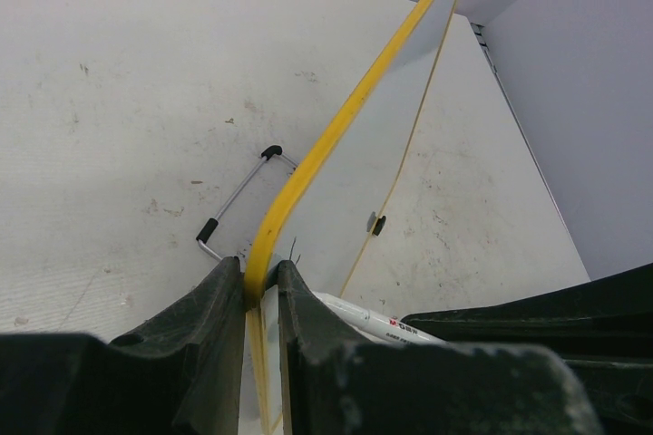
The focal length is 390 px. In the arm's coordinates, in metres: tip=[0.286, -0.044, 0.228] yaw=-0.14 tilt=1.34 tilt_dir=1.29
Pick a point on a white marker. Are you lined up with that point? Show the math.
White marker: at (372, 322)
Where the gripper would land if it went straight down: (259, 266)
Offset right in the picture ~ 0.056 m
Offset up in the picture ~ -0.016 m
Picture right, in the arm's axes = (cos(yaw), sin(yaw)) = (cos(-0.14), sin(-0.14)) = (0.990, -0.140)
Picture up, in the arm's axes = (-sin(yaw), cos(yaw)) = (0.140, 0.990)
Move = offset right * picture right + offset up * picture up = 0.056 * (0.990, -0.140) + (-0.016) * (0.140, 0.990) = (0.053, -0.024) m
New position = tip + move = (0.286, -0.044) + (0.053, -0.024) = (0.339, -0.068) m
Distance to move = sqrt(0.053**2 + (-0.024)**2) = 0.058 m
Lined up (within 0.02 m)? 0.058 >= 0.02, so no
